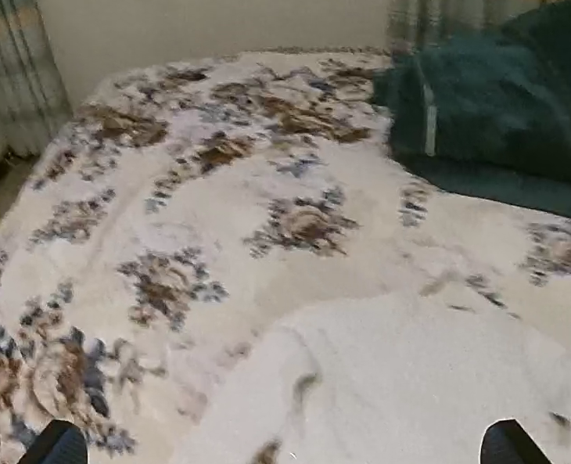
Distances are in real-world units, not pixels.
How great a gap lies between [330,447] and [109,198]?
771 millimetres

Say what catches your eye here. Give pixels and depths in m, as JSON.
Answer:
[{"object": "small white long-sleeved sweater", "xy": [404, 426], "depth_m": 0.635}, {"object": "folded dark green blanket", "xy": [544, 128], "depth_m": 0.923}, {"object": "floral bedspread", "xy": [153, 253], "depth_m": 0.947}]

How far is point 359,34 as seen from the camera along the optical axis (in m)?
1.69

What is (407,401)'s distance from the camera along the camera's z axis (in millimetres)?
665

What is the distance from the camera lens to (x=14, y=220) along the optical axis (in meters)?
1.08

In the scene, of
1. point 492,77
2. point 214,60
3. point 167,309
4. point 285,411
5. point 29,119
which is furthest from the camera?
point 29,119

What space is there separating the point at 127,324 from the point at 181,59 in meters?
1.37

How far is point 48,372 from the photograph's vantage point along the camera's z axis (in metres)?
0.75

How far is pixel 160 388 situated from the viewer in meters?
0.73

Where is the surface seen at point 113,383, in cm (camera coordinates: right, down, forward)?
(-28.7, 24.8, 73.5)

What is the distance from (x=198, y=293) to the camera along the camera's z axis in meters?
0.87

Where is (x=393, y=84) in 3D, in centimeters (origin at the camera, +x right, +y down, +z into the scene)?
(28.0, -38.6, 119.1)

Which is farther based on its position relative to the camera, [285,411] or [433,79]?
[433,79]

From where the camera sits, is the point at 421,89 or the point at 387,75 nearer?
the point at 421,89

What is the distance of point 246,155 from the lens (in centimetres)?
115.7

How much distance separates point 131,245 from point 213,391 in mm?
393

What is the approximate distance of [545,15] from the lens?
3.571 ft

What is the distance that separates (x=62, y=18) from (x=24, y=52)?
0.705 ft
